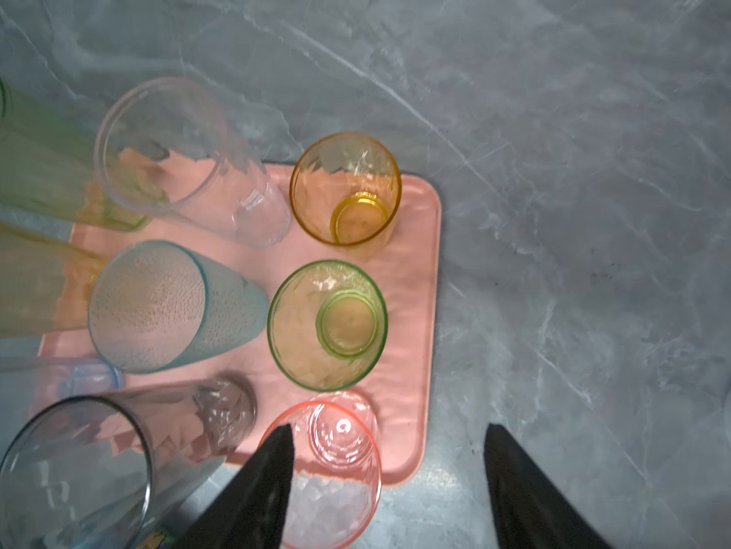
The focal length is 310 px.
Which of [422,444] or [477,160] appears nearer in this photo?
[422,444]

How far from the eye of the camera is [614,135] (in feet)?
0.979

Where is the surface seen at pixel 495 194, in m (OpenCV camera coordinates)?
(0.135, -0.077, 0.305)

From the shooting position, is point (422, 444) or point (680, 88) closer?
point (422, 444)

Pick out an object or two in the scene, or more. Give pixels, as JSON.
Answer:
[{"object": "pink glass", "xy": [336, 456]}]

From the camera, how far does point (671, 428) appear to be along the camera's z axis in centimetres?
25.5

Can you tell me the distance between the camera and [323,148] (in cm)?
23.9

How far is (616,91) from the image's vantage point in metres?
0.305

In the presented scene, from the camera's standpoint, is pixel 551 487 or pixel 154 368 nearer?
pixel 551 487

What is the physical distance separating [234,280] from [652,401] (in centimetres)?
37.1

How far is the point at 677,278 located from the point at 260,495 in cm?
37.9

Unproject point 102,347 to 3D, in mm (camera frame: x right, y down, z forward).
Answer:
(-162, 42, 204)

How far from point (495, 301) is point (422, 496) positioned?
0.177 metres

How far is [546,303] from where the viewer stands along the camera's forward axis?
11.17 inches

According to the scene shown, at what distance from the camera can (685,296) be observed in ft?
0.881

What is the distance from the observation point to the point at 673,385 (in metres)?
0.259

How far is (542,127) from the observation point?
0.309 metres

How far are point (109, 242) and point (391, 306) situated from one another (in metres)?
0.309
